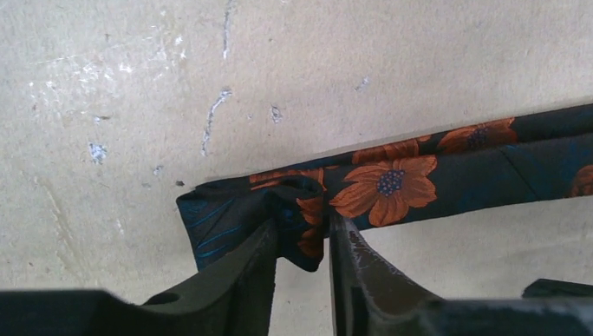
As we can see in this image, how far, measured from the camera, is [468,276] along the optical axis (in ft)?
0.616

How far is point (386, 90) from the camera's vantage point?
0.505 feet

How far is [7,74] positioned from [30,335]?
14.0 centimetres

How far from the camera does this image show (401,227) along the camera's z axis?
0.175 m

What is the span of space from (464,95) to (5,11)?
175 millimetres

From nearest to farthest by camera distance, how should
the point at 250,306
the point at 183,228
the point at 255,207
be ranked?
the point at 250,306 → the point at 255,207 → the point at 183,228

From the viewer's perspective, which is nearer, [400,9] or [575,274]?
[400,9]

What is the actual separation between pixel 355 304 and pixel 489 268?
150 millimetres

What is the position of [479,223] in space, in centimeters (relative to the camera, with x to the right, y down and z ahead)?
(9.2, 2.8, 17.9)

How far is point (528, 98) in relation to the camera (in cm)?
16.1

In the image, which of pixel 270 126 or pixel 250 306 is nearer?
pixel 250 306

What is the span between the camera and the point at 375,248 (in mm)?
177

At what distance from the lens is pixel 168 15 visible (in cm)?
13.8

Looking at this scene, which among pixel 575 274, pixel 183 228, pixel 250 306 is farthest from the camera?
pixel 575 274

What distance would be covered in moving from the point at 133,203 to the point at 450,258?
5.90 inches

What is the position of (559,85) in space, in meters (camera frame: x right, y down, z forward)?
(0.121, -0.038, 0.160)

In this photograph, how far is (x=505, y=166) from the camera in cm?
15.5

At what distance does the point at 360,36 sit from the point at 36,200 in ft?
0.469

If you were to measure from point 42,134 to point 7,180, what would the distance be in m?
0.023

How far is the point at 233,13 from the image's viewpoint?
0.140 metres

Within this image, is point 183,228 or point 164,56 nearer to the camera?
point 164,56

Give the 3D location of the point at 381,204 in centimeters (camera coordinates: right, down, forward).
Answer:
(3.6, 1.5, 15.4)

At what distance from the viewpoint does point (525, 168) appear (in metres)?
0.157
